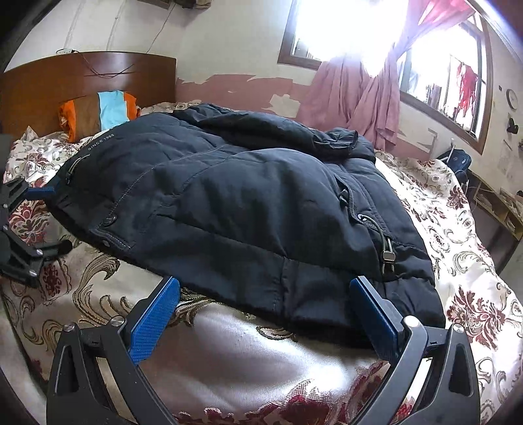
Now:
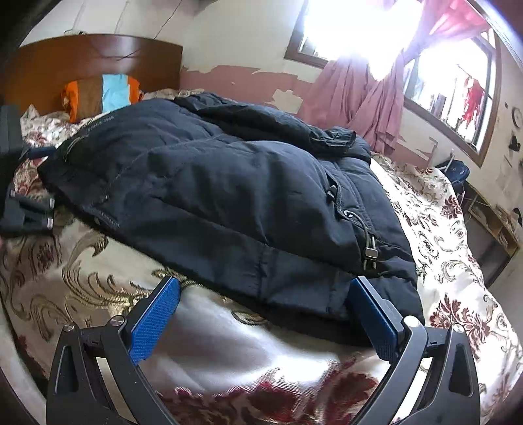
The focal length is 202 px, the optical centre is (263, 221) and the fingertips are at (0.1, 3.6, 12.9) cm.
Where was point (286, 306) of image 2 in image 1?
[310, 320]
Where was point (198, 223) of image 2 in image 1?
[213, 241]
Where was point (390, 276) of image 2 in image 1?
[408, 277]
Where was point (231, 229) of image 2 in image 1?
[247, 244]
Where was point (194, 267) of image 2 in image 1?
[213, 286]
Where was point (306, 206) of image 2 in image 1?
[322, 214]
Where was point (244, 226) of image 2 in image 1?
[260, 240]
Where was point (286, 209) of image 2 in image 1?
[301, 218]
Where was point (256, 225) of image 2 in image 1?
[273, 238]
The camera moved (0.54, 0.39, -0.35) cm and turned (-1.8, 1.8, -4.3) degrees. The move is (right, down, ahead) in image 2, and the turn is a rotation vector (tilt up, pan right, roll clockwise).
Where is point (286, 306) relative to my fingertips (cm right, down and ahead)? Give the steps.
In image 1: (310, 320)
Lens distortion: noticeable, but triangulation still works here
Corrected for the turn = (310, 320) rotated by (1.8, -1.8, 4.3) degrees = (296, 315)
Shift in x = 296 - 286 = 10 px
Pixels from centre = 296 - 263 = 33 px
Depth = (focal length * move right - pixels from centre * move ahead) / shift = (202 * 0.54 - 33 * (-0.35)) / 10 = (109.08 - (-11.55)) / 10 = 120.63 / 10 = 12.1 cm
Right of the camera: about 1.5 cm
Down from the camera: about 5.4 cm
Offset = (right, down, depth) - fingertips = (1.5, 5.4, 12.1) - (0.1, 3.6, 12.9) = (1.4, 1.8, -0.8) cm
Is that point where the fingertips would close? maybe
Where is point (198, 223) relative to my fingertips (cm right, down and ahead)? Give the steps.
In image 1: (213, 241)
Lens distortion: small
Corrected for the turn = (213, 241) rotated by (1.8, -1.8, 4.3) degrees = (205, 231)
Shift in y = 231 - 223 = 8 px, too small to triangulate
Estimated depth: about 14.3 cm
Right of the camera = (x - centre x) * depth / focal length = (198 - 263) * 14.3 / 202 = -4.6 cm
Down from the camera = (y - centre y) * depth / focal length = (223 - 221) * 14.3 / 202 = 0.1 cm
Offset = (right, down, depth) - fingertips = (-4.6, 0.1, 14.3) - (0.1, 3.6, 12.9) = (-4.7, -3.5, 1.4) cm
Is that point where the fingertips would close? no
